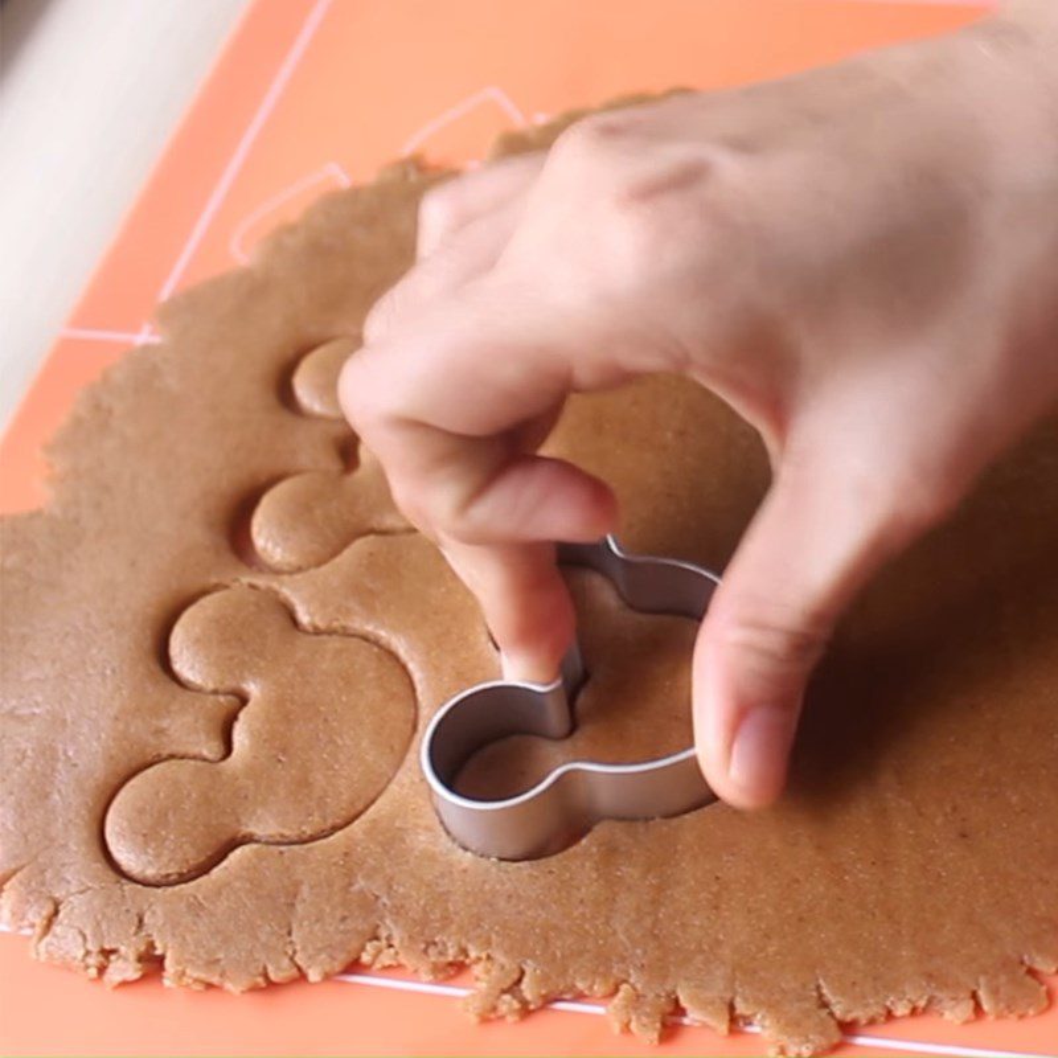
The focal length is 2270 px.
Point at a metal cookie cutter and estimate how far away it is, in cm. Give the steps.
Pixel: (556, 720)
Edges: (476, 852), (688, 564)
Span in the image = sqrt((688 - 476)^2 + (852 - 564)^2) = 358 px
Real span: about 5.9 cm
Depth = focal length * real span / span in the image = 2270 * 5.9 / 358 = 37.4 cm
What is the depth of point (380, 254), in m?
0.460
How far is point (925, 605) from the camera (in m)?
0.389
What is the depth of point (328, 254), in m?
0.462
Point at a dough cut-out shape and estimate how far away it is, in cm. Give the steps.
Pixel: (275, 741)
Edges: (130, 876), (368, 643)
Span in the image = sqrt((368 - 130)^2 + (876 - 643)^2) = 333 px
Real span: about 5.7 cm
Depth = focal length * real span / span in the image = 2270 * 5.7 / 333 = 38.9 cm
